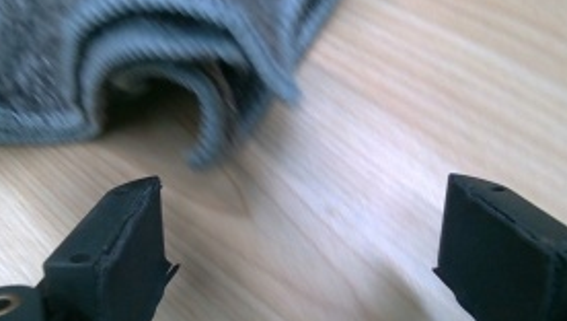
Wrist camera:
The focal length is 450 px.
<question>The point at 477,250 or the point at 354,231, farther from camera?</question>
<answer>point at 354,231</answer>
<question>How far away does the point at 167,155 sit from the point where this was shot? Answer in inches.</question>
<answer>5.2</answer>
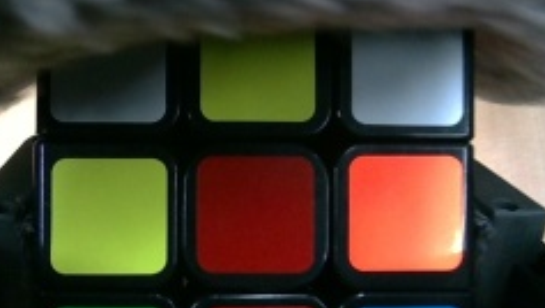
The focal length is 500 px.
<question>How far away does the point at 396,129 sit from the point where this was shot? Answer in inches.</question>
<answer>2.9</answer>
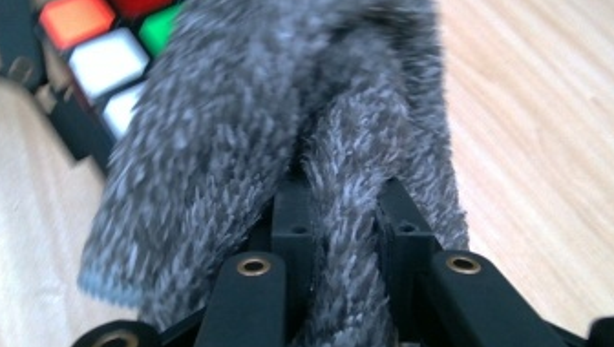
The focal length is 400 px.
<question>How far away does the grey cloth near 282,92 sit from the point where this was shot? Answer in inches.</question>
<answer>3.3</answer>
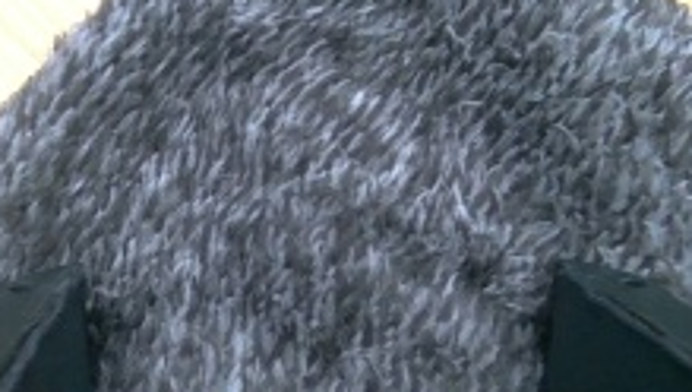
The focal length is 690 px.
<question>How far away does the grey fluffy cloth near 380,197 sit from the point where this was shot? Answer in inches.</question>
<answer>4.2</answer>
